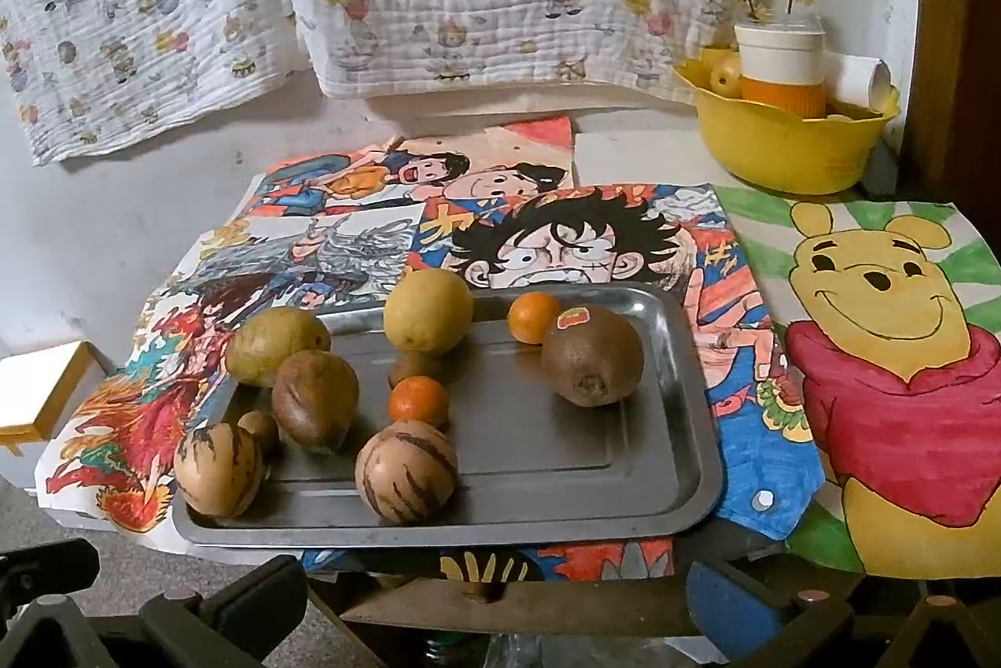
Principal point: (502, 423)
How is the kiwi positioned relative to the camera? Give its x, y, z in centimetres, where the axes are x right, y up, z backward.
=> (4.9, 3.4, -29.7)
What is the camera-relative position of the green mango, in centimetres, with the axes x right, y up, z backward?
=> (-13.9, 4.8, -34.9)
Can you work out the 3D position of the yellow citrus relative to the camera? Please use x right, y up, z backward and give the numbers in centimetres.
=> (-4.2, 6.7, -35.2)
